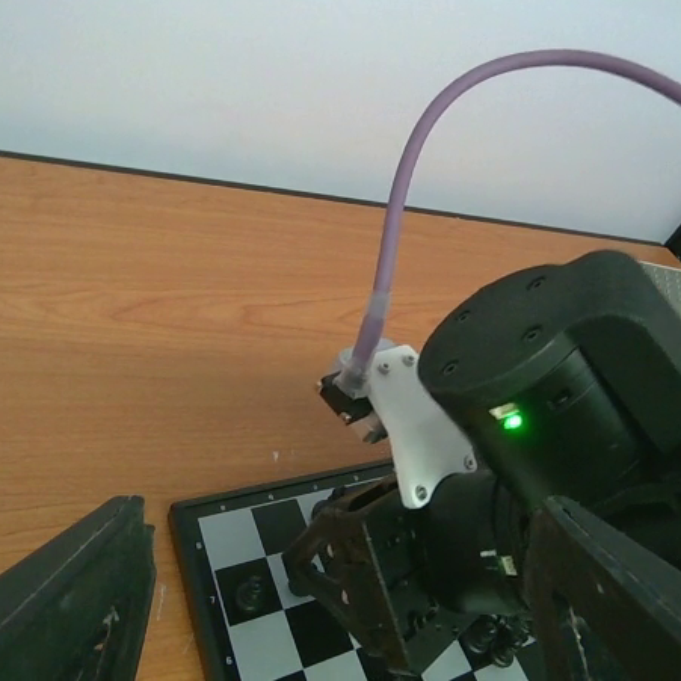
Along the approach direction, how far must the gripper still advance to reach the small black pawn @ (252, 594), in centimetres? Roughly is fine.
Roughly 16 centimetres.
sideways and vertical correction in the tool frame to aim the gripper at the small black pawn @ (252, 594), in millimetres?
Move 48 millimetres to the left and 204 millimetres down.
